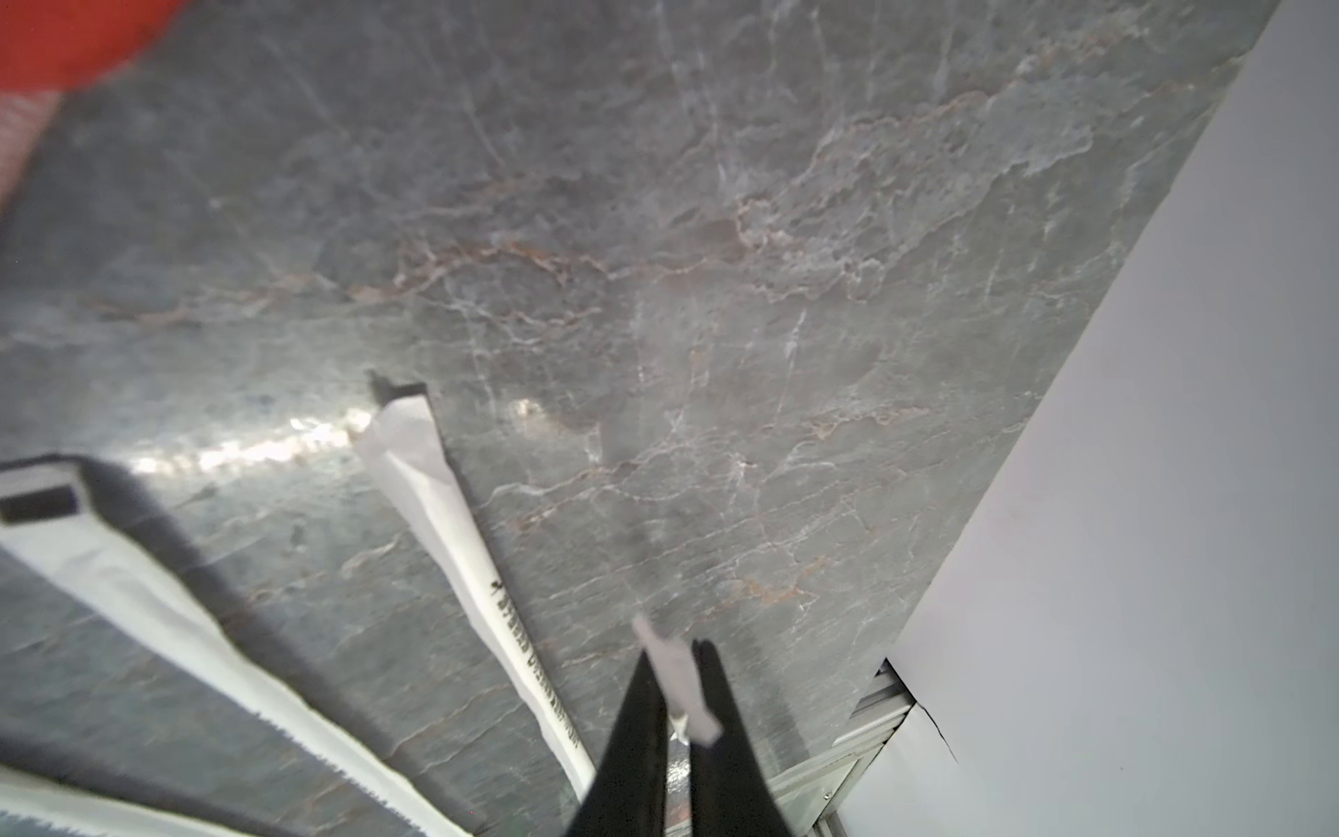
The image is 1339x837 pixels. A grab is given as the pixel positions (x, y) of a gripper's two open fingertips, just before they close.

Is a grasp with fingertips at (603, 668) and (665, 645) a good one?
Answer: No

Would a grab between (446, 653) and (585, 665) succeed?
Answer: No

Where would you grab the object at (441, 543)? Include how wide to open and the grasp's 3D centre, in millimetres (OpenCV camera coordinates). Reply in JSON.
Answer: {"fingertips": [[473, 681], [572, 641]], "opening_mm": 31, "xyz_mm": [-46, 74, 146]}

